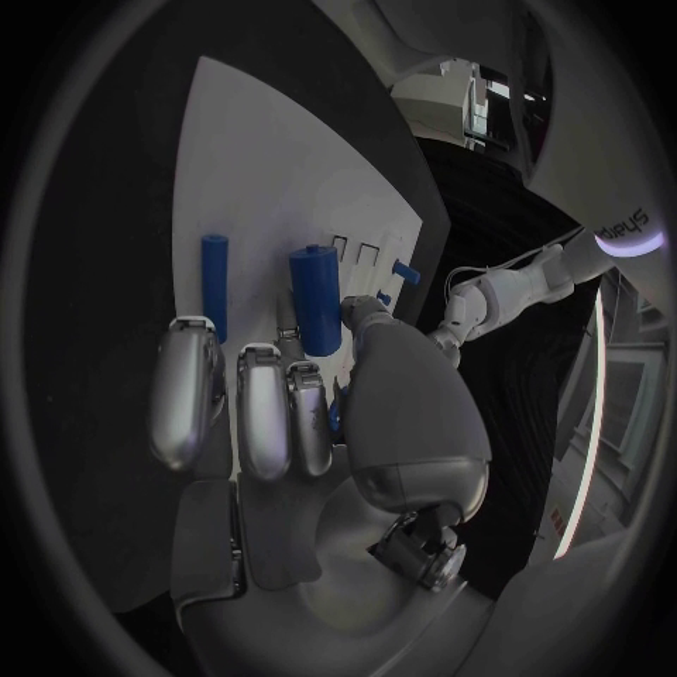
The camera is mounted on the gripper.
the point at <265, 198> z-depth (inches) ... 4.1
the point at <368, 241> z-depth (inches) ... 8.4
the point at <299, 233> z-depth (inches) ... 5.3
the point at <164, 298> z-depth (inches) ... 3.1
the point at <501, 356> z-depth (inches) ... 32.0
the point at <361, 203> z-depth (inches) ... 6.9
